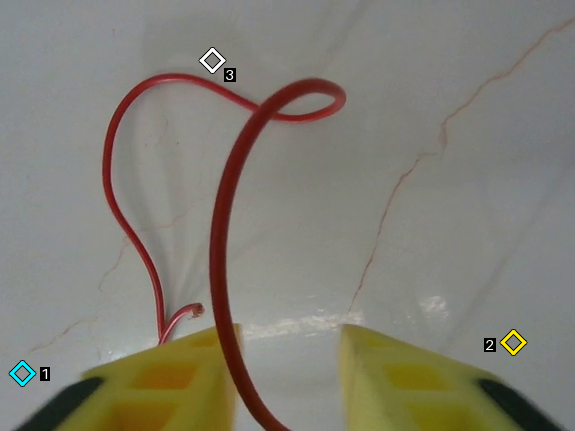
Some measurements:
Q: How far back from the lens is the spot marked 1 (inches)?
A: Looks like 7.1 in.
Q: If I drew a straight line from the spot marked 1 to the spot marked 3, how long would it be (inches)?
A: About 7.2 in apart.
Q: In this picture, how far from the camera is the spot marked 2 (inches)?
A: Around 5.8 in.
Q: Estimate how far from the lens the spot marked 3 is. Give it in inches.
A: Somewhere near 5.4 in.
